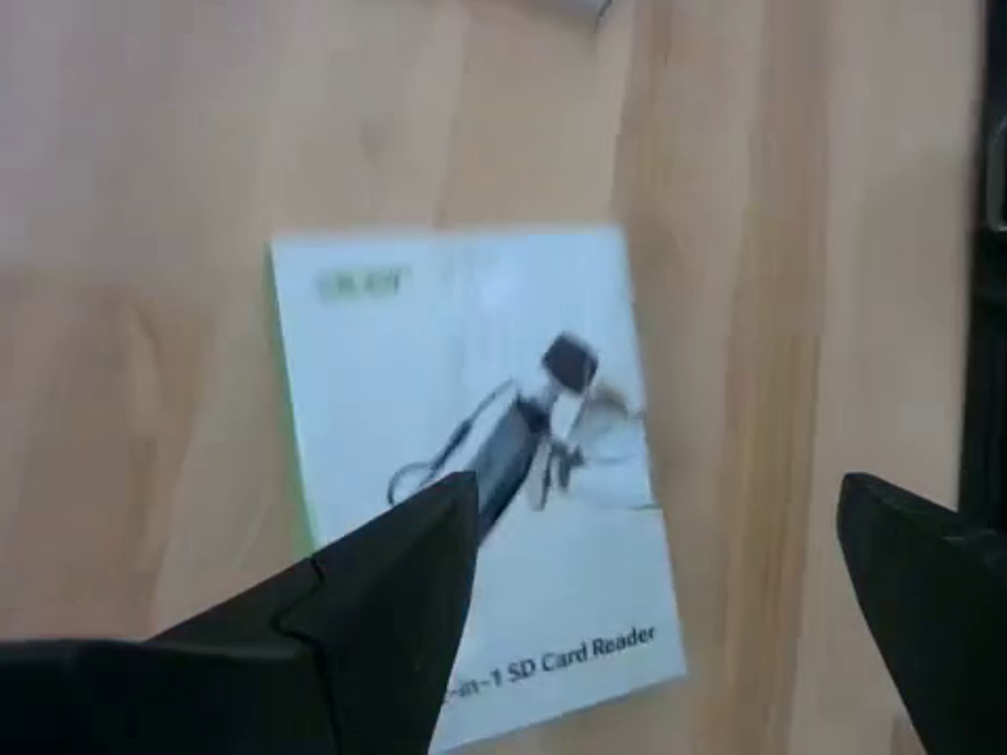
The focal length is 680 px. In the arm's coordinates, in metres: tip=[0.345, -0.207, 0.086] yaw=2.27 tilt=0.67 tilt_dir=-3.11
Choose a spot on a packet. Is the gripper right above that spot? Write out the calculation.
Packet: pixel (458, 420)
Where the gripper would land: (535, 501)
Error right in the image ≈ -0.019 m
Error up in the image ≈ 0.019 m
Image right, in the arm's axes = (cos(yaw), sin(yaw)) = (cos(2.27), sin(2.27)) = (-0.644, 0.765)
Image up, in the arm's axes = (-sin(yaw), cos(yaw)) = (-0.765, -0.644)
Move = error right × image right + error up × image up = -0.019 × (-0.644, 0.765) + 0.019 × (-0.765, -0.644) = (-0.002, -0.027) m
Goal = tip + move = (0.345, -0.207) + (-0.002, -0.027) = (0.343, -0.234) m
Distance to move = √((-0.002)² + (-0.027)²) = 0.027 m
Lined up (within 0.02 m)? 0.027 ≥ 0.02, so no
